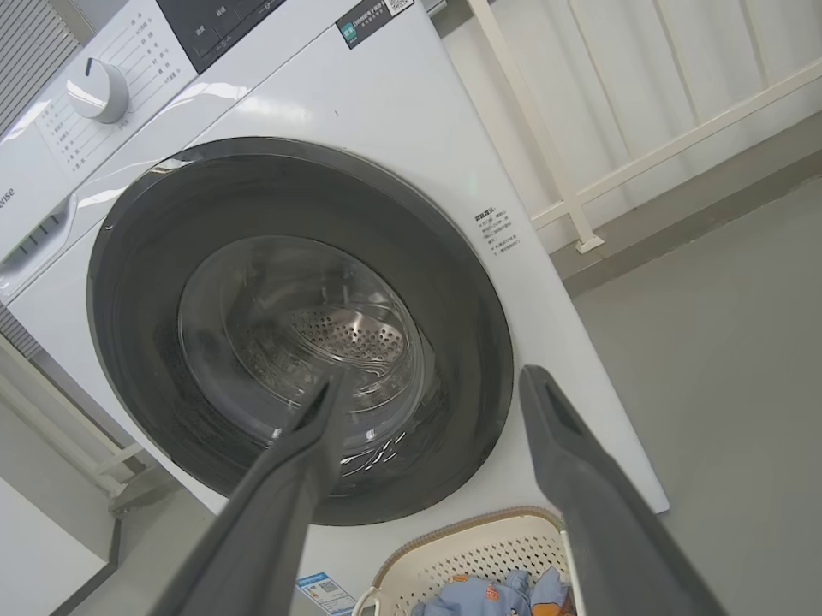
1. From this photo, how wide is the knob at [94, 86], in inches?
2.2 in
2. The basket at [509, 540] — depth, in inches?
22.3 in
